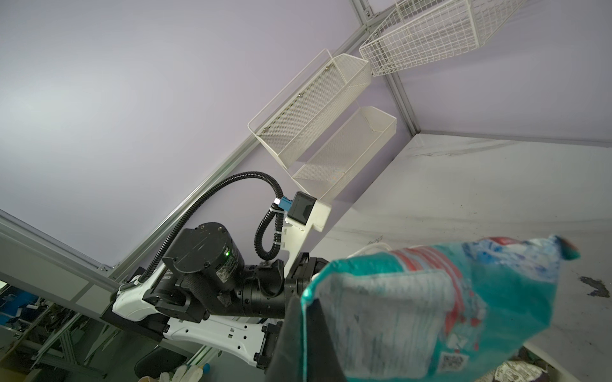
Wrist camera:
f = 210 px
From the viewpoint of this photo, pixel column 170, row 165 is 57.2 cm away.
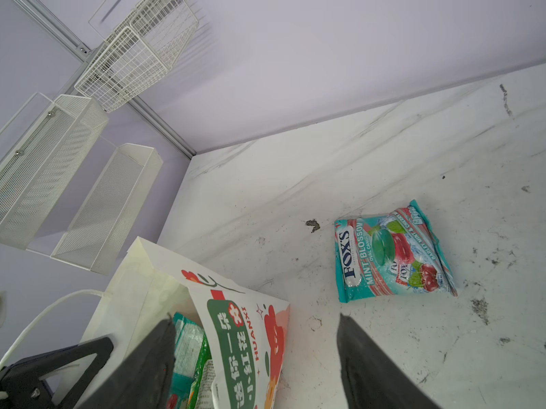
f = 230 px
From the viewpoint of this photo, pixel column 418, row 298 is 34.8 cm away.
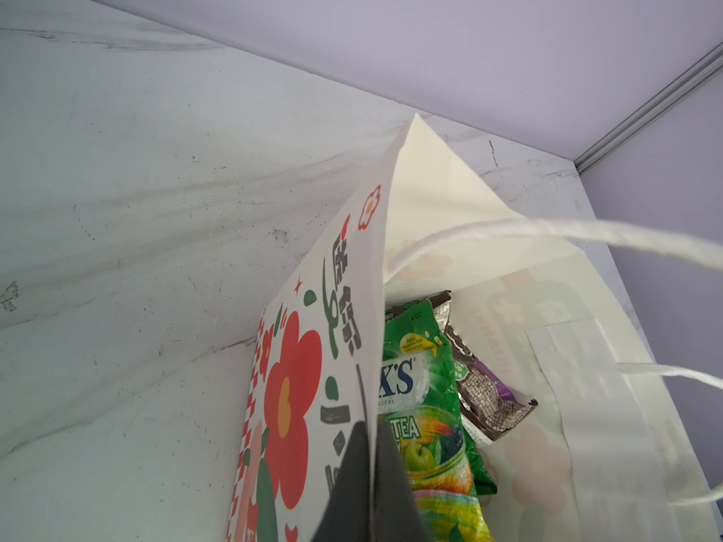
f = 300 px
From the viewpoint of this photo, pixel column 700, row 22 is 50.0 cm away.
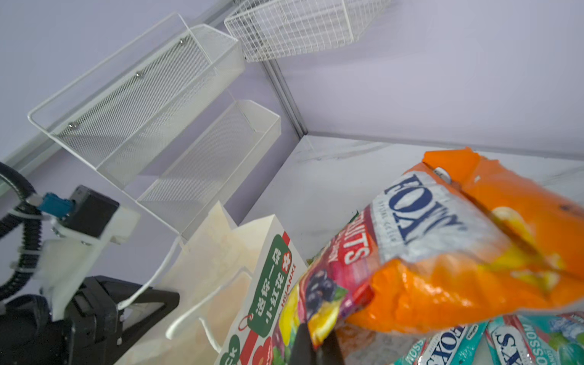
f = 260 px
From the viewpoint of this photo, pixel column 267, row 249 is 28.8 cm away.
